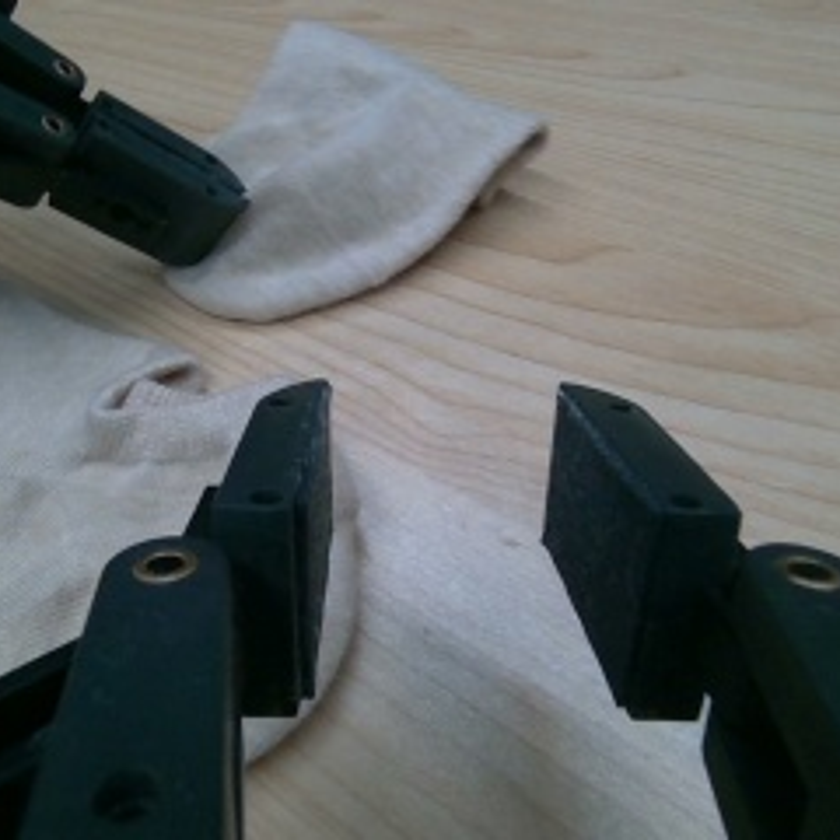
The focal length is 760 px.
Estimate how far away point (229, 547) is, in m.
0.071
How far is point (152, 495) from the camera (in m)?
0.146
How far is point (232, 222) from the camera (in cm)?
18.3
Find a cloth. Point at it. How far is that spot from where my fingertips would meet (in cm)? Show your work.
Where the fingertips would meet: at (440, 464), depth ≈ 11.2 cm
Cloth: at (362, 148), depth ≈ 18.4 cm
Ahead = object depth - fingertip depth = 18.4 - 11.2 = 7.2 cm
Right of the fingertips ≈ -1.3 cm
Down from the fingertips ≈ -7.2 cm
Straight-line distance = √(ahead² + right² + down²) = √(7.2² + (-1.3)² + (-7.2)²) = 10.3 cm
